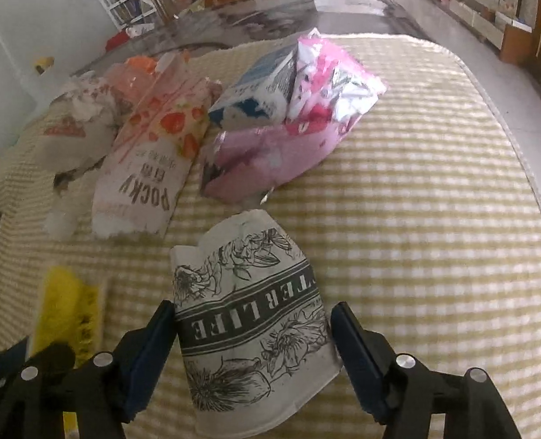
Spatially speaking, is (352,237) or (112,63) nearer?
(352,237)

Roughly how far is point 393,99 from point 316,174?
0.104 metres

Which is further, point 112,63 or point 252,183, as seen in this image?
point 112,63

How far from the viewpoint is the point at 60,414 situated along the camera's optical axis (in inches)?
1.87

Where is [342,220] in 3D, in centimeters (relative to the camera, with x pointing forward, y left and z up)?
(15.5, -4.2, 0.0)

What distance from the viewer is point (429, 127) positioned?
0.173 m

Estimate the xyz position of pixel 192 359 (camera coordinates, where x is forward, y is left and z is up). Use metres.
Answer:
(0.089, 0.029, -0.052)

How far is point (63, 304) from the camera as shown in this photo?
0.117m

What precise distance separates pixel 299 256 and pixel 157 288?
0.100 meters

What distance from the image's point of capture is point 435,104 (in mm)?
183

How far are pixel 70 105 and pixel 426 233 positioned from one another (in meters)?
0.228

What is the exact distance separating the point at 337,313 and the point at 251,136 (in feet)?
0.301

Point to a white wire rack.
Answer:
[119, 5]

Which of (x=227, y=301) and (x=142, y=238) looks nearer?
(x=227, y=301)

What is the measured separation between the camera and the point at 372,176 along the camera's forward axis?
0.164 metres

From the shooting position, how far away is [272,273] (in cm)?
10.1

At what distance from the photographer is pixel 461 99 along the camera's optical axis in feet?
0.594

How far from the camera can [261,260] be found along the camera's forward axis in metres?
0.101
